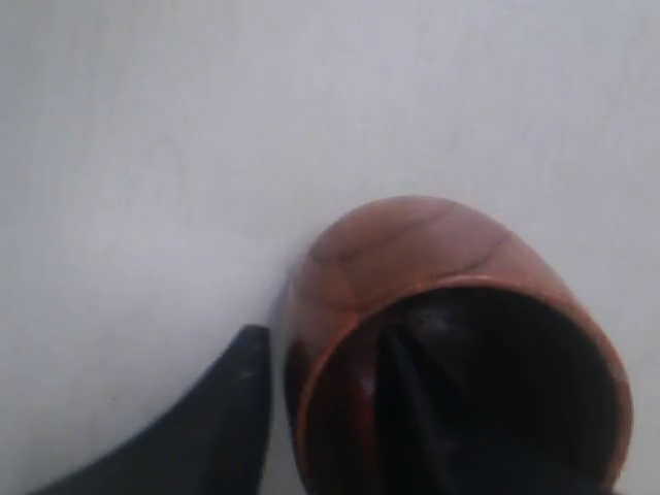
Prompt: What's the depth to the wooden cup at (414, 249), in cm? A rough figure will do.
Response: 10

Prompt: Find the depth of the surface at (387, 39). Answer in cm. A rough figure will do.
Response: 15

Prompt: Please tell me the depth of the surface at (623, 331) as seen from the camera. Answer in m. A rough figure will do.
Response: 0.18

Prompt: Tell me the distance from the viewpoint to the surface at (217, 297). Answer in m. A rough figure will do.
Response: 0.17

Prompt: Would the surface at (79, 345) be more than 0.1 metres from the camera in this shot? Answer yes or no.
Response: Yes

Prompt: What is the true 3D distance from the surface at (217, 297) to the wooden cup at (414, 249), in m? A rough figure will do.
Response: 0.09

